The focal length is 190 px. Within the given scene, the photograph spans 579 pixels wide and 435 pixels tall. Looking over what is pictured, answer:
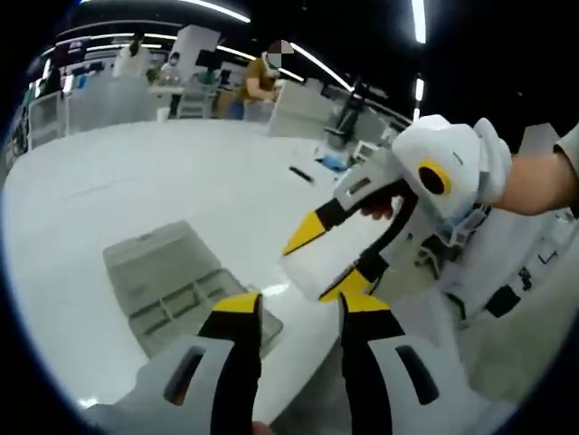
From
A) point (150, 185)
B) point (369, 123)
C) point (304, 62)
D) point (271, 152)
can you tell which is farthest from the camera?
point (369, 123)

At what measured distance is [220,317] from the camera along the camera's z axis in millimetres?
75

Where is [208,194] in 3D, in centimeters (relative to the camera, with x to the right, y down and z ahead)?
(-22.2, -4.1, 44.0)

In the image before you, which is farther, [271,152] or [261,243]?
[271,152]

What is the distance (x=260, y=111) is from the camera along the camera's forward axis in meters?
1.366

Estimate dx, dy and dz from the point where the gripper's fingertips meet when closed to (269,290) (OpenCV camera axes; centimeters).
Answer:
(-4.5, 8.1, 17.3)

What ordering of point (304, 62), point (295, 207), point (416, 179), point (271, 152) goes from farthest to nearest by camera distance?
point (304, 62) → point (271, 152) → point (295, 207) → point (416, 179)

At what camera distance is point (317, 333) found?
0.852 ft

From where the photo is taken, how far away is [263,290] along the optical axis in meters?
0.294

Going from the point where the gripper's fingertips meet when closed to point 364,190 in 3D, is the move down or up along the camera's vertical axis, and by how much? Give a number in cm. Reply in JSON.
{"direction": "up", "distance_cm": 6.8}

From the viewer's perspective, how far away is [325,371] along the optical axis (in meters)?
0.211

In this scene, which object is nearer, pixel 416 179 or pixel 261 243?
pixel 416 179

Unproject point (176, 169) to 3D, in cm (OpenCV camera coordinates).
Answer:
(-35.0, -11.9, 46.8)

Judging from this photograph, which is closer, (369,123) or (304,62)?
(304,62)

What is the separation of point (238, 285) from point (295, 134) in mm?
1276

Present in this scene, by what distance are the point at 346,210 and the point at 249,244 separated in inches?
10.09

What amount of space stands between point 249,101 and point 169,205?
1.250m

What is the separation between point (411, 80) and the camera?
3.020 meters

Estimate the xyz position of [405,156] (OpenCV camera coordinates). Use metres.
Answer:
(0.077, -0.039, 0.118)

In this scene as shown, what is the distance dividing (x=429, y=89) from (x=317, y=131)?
12.162 feet

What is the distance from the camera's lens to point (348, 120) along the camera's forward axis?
6.438ft

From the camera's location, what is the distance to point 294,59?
362.2 centimetres

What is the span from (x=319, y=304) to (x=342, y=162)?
3.199ft

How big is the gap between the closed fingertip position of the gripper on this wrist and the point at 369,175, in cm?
10.8

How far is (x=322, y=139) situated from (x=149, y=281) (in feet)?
5.773

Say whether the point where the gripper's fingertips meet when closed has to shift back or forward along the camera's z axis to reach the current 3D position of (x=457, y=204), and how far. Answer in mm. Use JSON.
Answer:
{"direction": "back", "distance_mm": 28}

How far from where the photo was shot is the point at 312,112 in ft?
4.393
